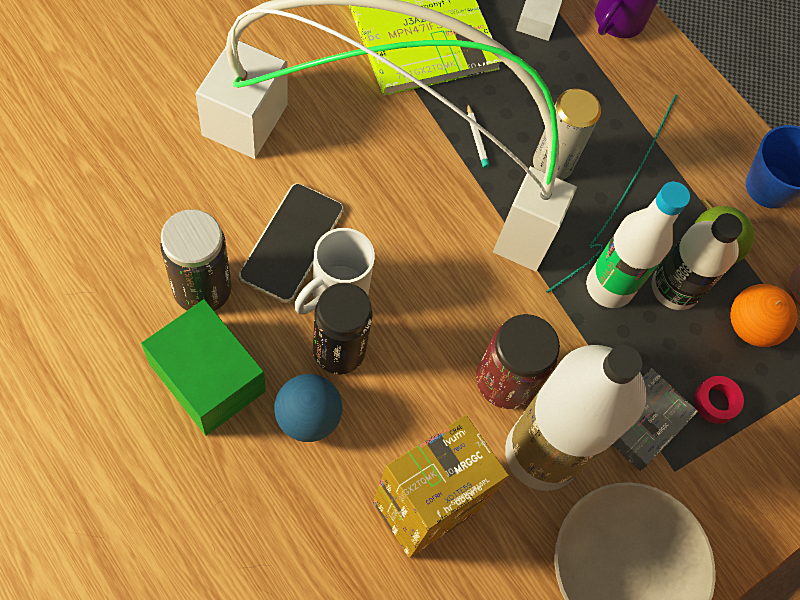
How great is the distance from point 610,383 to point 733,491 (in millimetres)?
369

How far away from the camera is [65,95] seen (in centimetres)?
128.2

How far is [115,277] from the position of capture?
1.194m

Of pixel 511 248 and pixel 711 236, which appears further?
pixel 511 248

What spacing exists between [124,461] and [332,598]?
0.269 meters

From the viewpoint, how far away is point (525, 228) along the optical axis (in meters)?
1.171

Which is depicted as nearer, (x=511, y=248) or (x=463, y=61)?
(x=511, y=248)

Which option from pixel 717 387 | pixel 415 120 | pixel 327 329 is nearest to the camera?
pixel 327 329

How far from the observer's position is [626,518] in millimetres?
1130

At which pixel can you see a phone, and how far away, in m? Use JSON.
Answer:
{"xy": [290, 243], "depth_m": 1.224}

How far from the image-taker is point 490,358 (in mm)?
1100

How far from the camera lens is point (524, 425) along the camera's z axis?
1063mm

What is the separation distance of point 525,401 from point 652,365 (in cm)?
17.2

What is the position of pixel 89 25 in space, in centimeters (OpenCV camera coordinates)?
(-40.1, -35.4, 132.5)

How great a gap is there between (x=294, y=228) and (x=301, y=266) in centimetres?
5.1

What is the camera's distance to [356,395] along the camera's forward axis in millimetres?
1167

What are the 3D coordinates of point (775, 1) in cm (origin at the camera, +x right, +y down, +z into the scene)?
(95.3, -75.8, 260.5)

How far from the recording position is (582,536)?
1118 millimetres
